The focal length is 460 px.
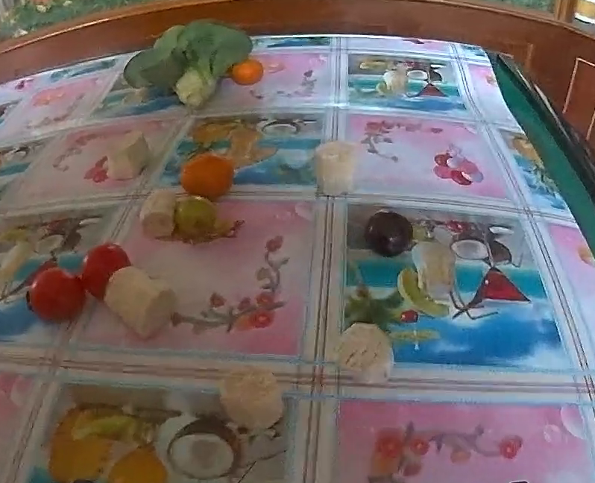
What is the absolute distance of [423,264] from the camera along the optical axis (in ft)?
0.897

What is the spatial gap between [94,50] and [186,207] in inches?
48.82

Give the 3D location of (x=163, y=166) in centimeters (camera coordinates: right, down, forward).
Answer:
(-11.4, -6.9, 38.6)

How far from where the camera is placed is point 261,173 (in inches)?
14.15

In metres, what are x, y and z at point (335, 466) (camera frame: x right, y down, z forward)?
(0.017, 0.097, 0.182)

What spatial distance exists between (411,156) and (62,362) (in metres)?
0.298

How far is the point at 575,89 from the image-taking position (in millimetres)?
1150

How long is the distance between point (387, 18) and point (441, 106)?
0.877 meters

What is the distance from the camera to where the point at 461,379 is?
211 mm

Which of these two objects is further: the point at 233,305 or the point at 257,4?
the point at 257,4

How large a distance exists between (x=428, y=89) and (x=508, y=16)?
2.975 feet

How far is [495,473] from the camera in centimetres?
17.1

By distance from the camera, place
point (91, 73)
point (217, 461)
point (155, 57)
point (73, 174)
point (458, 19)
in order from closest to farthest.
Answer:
point (217, 461) < point (73, 174) < point (155, 57) < point (91, 73) < point (458, 19)

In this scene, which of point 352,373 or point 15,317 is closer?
point 352,373

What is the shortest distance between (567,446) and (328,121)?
33.4cm

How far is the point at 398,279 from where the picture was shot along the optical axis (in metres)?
0.265

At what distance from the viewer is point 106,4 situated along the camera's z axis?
1.190 metres

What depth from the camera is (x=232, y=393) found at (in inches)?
7.95

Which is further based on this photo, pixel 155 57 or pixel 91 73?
pixel 91 73

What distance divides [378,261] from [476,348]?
0.081m

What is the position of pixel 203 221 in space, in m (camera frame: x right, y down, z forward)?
(-0.060, -0.014, 0.292)

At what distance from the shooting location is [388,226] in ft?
0.885

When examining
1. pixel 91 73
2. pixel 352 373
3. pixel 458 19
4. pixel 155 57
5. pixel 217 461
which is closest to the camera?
pixel 217 461
